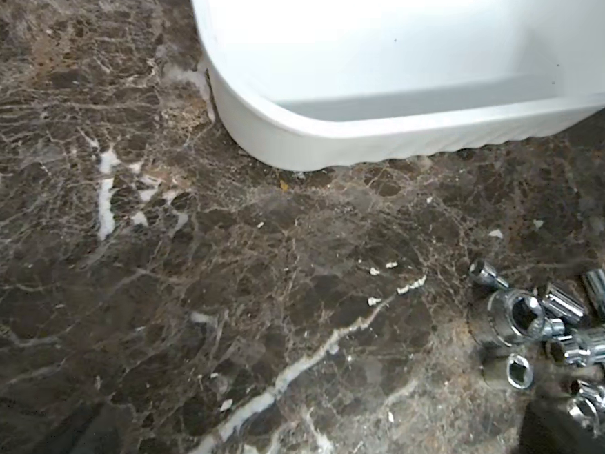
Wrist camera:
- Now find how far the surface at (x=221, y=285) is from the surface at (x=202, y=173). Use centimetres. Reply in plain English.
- Straight line: 5.0 centimetres.
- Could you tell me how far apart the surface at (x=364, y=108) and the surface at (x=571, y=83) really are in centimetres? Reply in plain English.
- Just about 11.9 centimetres.
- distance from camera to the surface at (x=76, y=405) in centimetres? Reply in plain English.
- Maybe 18.6 centimetres.
